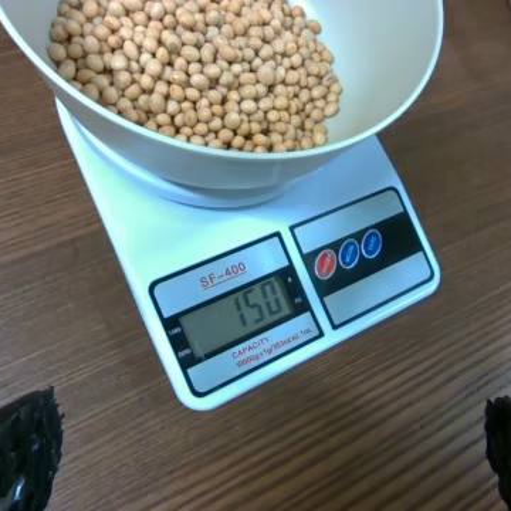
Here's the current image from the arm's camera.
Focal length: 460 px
the small round beans at (190, 64) less than 9.2 cm from the end effector fingertips
a. Yes
b. No
-> b
Ignoring left-right and up-down, how far ahead of the fingers along the gripper's axis is the scale at (156, 233)?
a. 12.3 cm
b. 21.8 cm
-> a
does the gripper need to shift right to line up with the scale at (156, 233)
a. No
b. Yes
-> a
